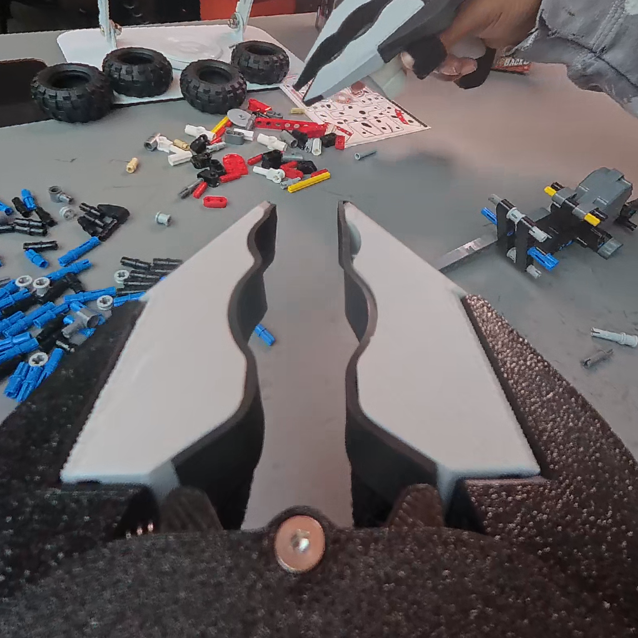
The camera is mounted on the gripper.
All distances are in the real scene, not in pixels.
Question: How much is the distance from pixel <20, 16> to pixel <282, 495>?
Answer: 2.624m.

Question: How much is the distance from pixel <31, 333> to pixel <364, 41>?
Answer: 0.265m.

Question: How much is the distance from pixel <451, 104> to pixel <219, 182>?
Answer: 0.290m.

Question: Of pixel <96, 53> and pixel <31, 333>, which has the smaller depth?
Answer: Pixel <31, 333>.

Question: What's the depth to pixel <364, 41>?
Answer: 0.281m.

Question: Give me the range from the camera to pixel <219, 182>.
Answer: 0.306m.

